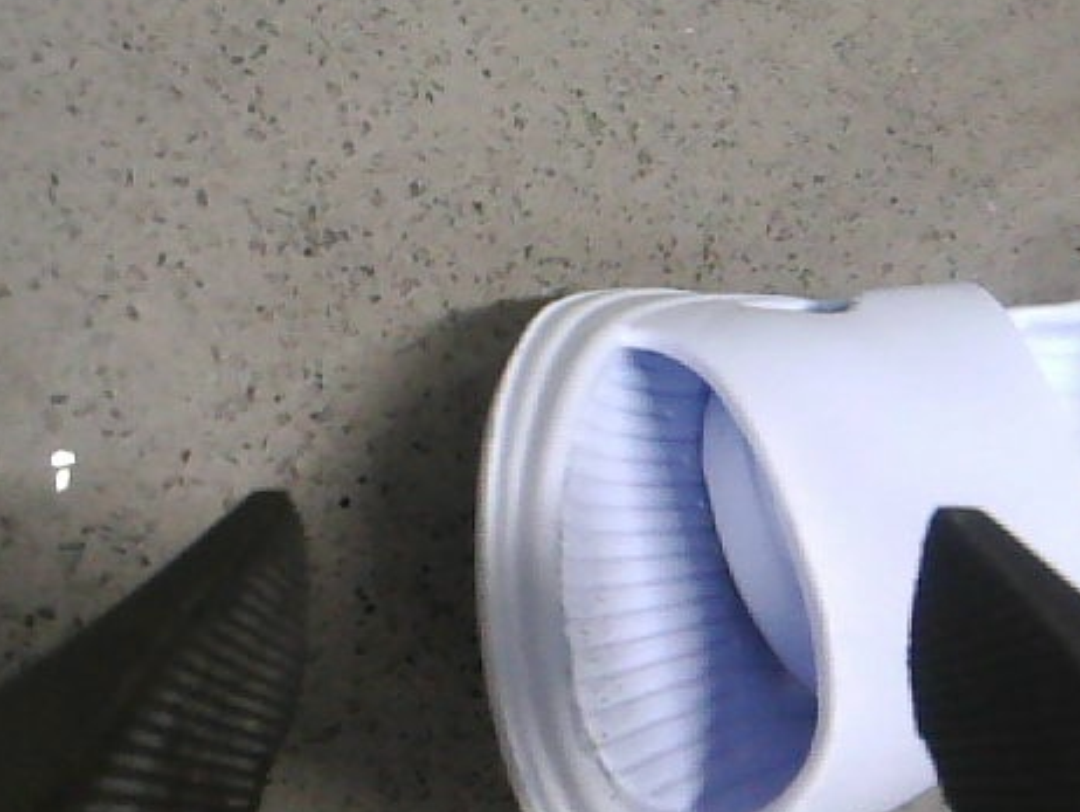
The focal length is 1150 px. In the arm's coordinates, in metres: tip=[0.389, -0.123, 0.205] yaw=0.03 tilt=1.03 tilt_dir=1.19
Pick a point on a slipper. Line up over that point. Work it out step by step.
Slipper: pixel (718, 473)
Where the gripper would land: (280, 710)
Offset right in the image ≈ 0.051 m
Offset up in the image ≈ 0.035 m
Image right, in the arm's axes = (cos(yaw), sin(yaw)) = (cos(0.03), sin(0.03)) = (1.000, 0.030)
Image up, in the arm's axes = (-sin(yaw), cos(yaw)) = (-0.030, 1.000)
Move = offset right × image right + offset up × image up = 0.051 × (1.000, 0.030) + 0.035 × (-0.030, 1.000) = (0.050, 0.037) m
Target = tip + move = (0.389, -0.123) + (0.050, 0.037) = (0.439, -0.086) m
Distance to move = √(0.050² + 0.037²) = 0.062 m
Already lined up (within 0.02 m)? 0.062 ≥ 0.02, so no
